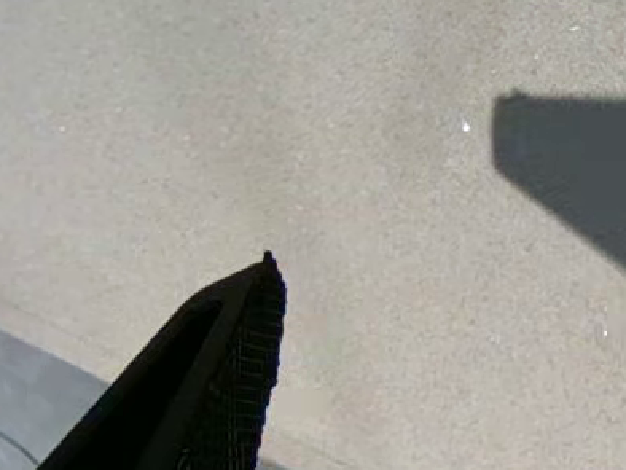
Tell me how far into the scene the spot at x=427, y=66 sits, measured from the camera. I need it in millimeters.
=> 153 mm
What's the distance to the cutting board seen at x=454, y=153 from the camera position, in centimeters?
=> 15.6 cm
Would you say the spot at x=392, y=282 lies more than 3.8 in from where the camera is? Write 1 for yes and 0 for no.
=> 1
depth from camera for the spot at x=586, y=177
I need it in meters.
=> 0.144 m
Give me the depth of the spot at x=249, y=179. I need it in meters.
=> 0.182 m
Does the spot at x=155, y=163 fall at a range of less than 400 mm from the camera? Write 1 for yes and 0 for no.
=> 1
